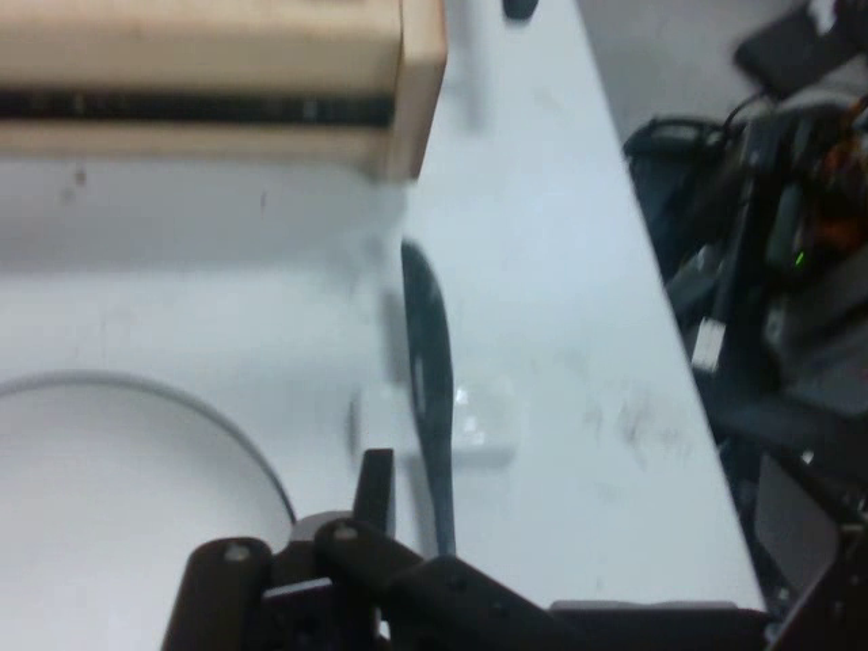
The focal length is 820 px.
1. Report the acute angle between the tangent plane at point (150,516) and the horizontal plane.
1 degree.
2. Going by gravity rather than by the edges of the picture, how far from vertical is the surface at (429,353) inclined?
78 degrees.
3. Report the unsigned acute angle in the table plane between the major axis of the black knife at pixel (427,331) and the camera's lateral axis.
84 degrees.
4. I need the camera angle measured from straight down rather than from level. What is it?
22 degrees.
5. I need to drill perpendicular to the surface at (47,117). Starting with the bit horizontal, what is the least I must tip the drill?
6 degrees.
